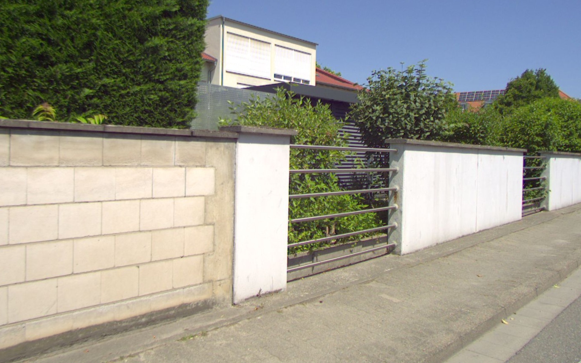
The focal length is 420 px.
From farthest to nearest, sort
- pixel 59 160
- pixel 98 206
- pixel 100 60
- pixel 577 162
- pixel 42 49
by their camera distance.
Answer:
1. pixel 577 162
2. pixel 100 60
3. pixel 42 49
4. pixel 98 206
5. pixel 59 160

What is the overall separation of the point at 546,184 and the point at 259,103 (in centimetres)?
941

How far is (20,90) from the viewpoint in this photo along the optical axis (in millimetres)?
3271

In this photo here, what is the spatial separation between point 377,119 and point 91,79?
467 cm

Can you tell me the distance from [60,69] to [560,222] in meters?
10.3

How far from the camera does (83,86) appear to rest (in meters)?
3.62

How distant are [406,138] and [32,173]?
5699 millimetres

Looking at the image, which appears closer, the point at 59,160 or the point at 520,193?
the point at 59,160

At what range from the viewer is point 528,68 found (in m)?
58.4

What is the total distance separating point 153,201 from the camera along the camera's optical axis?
3277 mm

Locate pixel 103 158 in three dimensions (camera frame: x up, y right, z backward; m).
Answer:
(0.16, -1.38, -2.98)

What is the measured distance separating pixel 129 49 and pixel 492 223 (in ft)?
24.5

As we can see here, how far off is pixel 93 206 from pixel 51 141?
0.53 metres

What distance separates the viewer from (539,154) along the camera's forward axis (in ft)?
37.9

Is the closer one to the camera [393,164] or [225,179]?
[225,179]

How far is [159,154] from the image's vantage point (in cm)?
330

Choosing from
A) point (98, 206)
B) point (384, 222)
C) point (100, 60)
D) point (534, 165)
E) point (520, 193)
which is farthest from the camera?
point (534, 165)

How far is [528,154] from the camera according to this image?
34.8ft

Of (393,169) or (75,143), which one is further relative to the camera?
(393,169)

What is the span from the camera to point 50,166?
2748 millimetres

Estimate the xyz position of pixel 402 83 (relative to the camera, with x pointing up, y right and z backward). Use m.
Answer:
(1.64, 1.91, -7.33)

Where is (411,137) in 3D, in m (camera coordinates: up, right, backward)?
(0.61, 1.70, -6.09)

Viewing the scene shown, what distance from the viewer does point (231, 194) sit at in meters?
3.83
